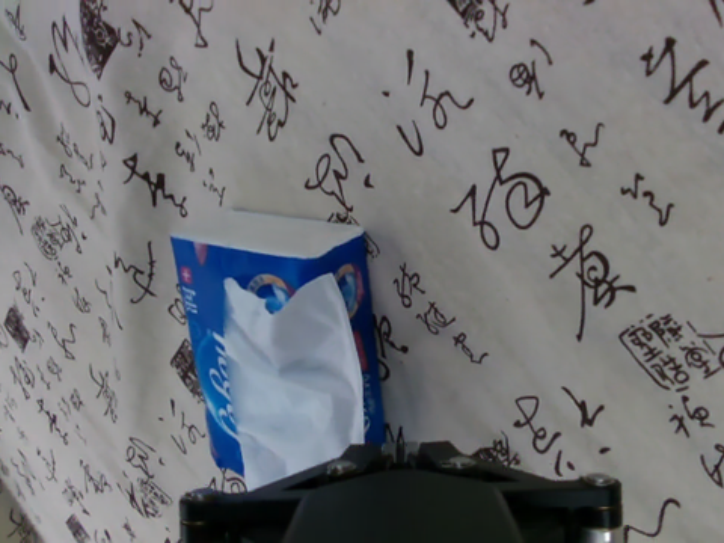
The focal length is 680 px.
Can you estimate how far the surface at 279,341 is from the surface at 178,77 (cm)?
16.0 cm.
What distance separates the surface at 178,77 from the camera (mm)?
368 mm.
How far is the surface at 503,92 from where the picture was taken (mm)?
263 mm.
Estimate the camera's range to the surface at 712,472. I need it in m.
0.261 m.
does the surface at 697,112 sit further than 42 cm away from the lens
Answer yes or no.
No.
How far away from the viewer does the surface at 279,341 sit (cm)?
30.3 cm.
